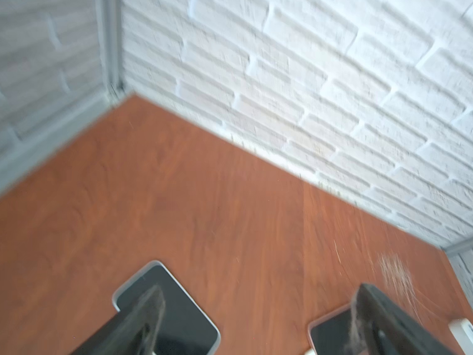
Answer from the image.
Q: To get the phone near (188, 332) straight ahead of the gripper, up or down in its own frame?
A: down
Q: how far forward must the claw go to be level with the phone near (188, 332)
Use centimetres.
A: approximately 10.4 centimetres
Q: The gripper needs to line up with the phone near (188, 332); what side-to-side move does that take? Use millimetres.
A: left 104 millimetres
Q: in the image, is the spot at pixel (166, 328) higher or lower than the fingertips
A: lower
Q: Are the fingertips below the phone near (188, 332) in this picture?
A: no
